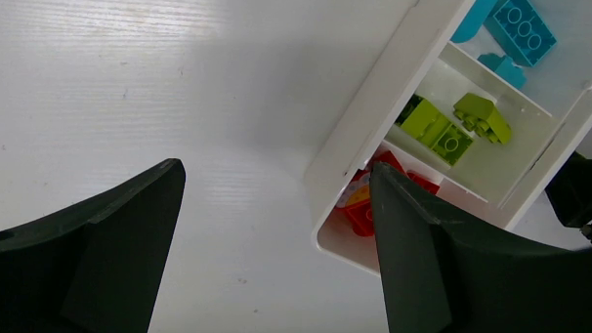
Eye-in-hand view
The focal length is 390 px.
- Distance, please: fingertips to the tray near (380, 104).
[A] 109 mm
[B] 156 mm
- B
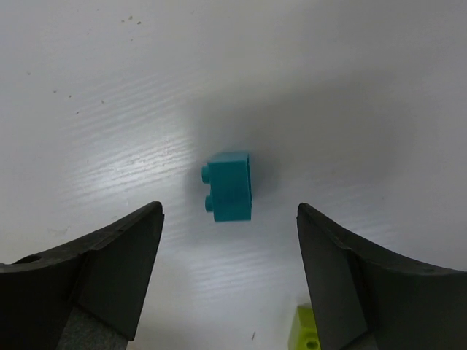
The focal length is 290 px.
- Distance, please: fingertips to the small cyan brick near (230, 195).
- 9 mm
